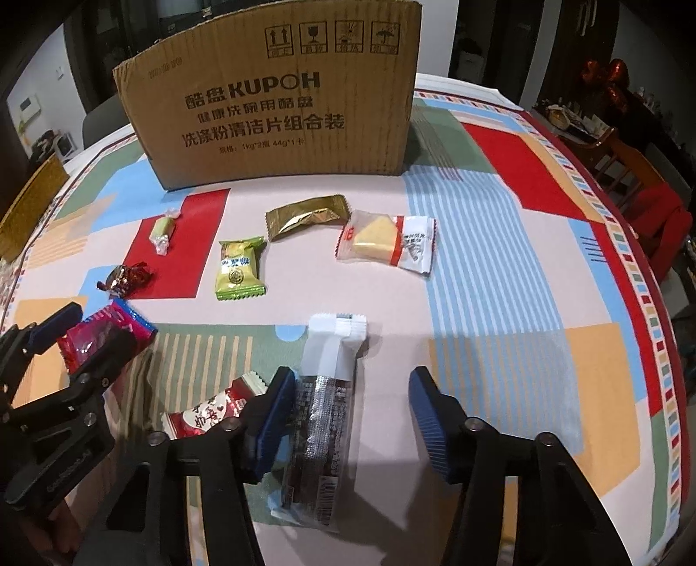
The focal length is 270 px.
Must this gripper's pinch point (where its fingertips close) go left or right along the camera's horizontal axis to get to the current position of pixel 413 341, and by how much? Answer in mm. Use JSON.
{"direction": "right", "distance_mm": 32}

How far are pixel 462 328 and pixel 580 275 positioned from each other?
134 mm

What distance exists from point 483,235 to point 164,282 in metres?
0.233

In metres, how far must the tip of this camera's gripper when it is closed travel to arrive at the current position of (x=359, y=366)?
0.006

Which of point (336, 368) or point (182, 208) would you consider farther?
point (182, 208)

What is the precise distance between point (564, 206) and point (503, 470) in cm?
27.9

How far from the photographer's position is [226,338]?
0.457 feet

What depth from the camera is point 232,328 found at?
142 millimetres

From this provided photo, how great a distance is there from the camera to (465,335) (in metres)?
0.140

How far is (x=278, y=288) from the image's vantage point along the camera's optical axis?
0.508 ft

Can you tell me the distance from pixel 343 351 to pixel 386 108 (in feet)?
0.526

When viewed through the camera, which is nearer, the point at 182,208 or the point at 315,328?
the point at 315,328

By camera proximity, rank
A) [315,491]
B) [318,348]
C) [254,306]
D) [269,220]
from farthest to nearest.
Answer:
[269,220] → [254,306] → [318,348] → [315,491]

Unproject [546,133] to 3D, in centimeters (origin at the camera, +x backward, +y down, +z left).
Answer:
(-31.5, -29.9, -34.9)

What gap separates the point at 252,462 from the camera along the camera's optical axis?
0.209 ft

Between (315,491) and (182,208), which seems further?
(182,208)

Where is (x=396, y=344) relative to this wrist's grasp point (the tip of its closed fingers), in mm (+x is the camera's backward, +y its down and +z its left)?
(-9, -13, -22)

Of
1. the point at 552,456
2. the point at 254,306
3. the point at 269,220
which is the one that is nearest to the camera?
the point at 552,456

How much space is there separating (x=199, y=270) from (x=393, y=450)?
162mm

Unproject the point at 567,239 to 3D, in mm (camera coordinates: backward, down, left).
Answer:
(-181, -55, -196)

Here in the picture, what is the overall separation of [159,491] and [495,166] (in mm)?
334

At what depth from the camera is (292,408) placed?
110 millimetres

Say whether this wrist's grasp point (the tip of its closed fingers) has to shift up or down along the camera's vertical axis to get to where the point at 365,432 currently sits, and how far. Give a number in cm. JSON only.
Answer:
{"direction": "down", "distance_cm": 2.7}

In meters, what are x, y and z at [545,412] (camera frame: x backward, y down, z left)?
(-0.116, 0.065, -0.112)

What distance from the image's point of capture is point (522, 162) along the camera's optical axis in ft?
0.791

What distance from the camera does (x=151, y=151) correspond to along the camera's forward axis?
0.162m

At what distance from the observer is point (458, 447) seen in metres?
0.068
